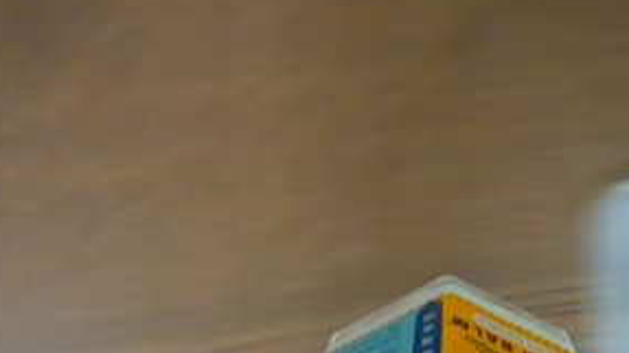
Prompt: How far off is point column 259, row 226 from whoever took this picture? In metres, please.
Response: The depth of point column 259, row 226 is 0.243 m.

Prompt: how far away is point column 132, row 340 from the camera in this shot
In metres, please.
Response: Point column 132, row 340 sits 0.250 m from the camera.

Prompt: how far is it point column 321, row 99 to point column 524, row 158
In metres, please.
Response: Point column 524, row 158 lies at a distance from point column 321, row 99 of about 0.070 m.

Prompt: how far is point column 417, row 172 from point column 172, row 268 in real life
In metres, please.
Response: The distance of point column 172, row 268 from point column 417, row 172 is about 0.087 m.

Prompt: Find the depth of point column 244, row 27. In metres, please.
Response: Along the camera's viewing axis, point column 244, row 27 is 0.237 m out.

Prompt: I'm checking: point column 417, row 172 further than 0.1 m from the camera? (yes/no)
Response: yes

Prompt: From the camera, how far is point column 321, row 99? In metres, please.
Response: The camera is separated from point column 321, row 99 by 0.237 m.

